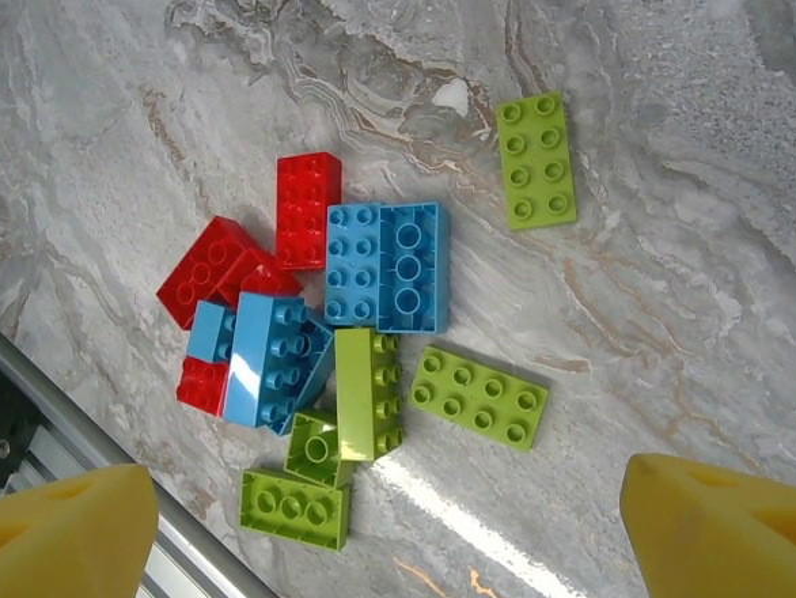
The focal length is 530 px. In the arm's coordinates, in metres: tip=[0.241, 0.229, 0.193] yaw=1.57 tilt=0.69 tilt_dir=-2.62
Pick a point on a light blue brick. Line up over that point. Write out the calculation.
Light blue brick: at (209, 344)
Where the gripper would land: (524, 403)
Error right in the picture ≈ -0.164 m
Error up in the picture ≈ 0.032 m
Picture right, in the arm's axes = (cos(yaw), sin(yaw)) = (cos(1.57), sin(1.57)) = (0.001, 1.000)
Picture up, in the arm's axes = (-sin(yaw), cos(yaw)) = (-1.000, 0.001)
Move = error right · picture right + error up · picture up = -0.164 · (0.001, 1.000) + 0.032 · (-1.000, 0.001) = (-0.032, -0.164) m
Target = tip + move = (0.241, 0.229) + (-0.032, -0.164) = (0.209, 0.065) m
Length of the move = √((-0.032)² + (-0.164)²) = 0.167 m
Lined up to begin with (within 0.02 m)? 0.167 ≥ 0.02, so no
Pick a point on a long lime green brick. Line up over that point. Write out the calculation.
Long lime green brick: at (486, 401)
Where the gripper would land: (524, 403)
Error right in the picture ≈ -0.018 m
Error up in the picture ≈ 0.001 m
Picture right, in the arm's axes = (cos(yaw), sin(yaw)) = (cos(1.57), sin(1.57)) = (0.001, 1.000)
Picture up, in the arm's axes = (-sin(yaw), cos(yaw)) = (-1.000, 0.001)
Move = error right · picture right + error up · picture up = -0.018 · (0.001, 1.000) + 0.001 · (-1.000, 0.001) = (-0.001, -0.018) m
Target = tip + move = (0.241, 0.229) + (-0.001, -0.018) = (0.240, 0.211) m
Length of the move = √((-0.001)² + (-0.018)²) = 0.018 m
Lined up to begin with (within 0.02 m)? 0.018 < 0.02, so yes
